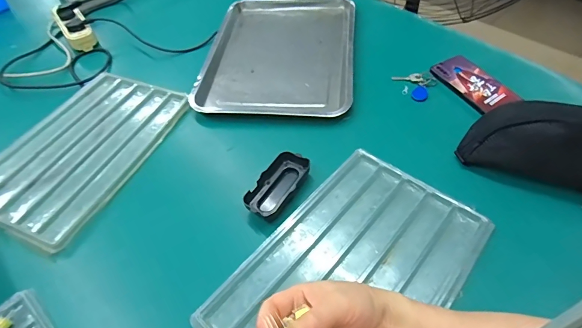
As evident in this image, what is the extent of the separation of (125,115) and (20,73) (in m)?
0.275

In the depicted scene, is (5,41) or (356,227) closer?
(356,227)

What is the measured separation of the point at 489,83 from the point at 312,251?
0.425 meters

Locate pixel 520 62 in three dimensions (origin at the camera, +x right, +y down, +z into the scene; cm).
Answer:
(44.5, -19.5, 67.7)

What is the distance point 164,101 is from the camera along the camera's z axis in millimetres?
655

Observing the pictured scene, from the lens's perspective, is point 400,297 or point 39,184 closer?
point 400,297

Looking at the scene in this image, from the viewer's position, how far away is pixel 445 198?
0.475 metres

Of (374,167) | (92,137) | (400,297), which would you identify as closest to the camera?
(400,297)

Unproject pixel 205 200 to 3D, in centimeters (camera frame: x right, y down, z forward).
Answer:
(-14.6, 6.2, 62.2)

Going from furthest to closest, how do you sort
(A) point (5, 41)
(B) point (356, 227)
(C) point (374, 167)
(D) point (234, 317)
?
(A) point (5, 41), (C) point (374, 167), (B) point (356, 227), (D) point (234, 317)

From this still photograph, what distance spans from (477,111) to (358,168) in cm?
23.0

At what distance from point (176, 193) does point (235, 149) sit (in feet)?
0.400

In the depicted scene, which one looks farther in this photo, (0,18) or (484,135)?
(0,18)

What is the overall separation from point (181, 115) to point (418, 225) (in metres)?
0.425

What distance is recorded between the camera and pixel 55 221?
0.505 metres

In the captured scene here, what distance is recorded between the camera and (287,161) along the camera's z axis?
0.533m

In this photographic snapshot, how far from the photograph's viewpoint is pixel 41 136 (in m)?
0.632

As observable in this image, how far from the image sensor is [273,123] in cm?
62.8

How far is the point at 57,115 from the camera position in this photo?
0.666 meters

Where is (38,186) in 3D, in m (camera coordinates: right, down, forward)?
(-0.378, 0.034, 0.551)

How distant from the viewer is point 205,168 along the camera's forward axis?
0.617 metres

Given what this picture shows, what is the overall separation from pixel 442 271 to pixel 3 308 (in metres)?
0.517

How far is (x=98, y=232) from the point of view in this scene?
0.525 m
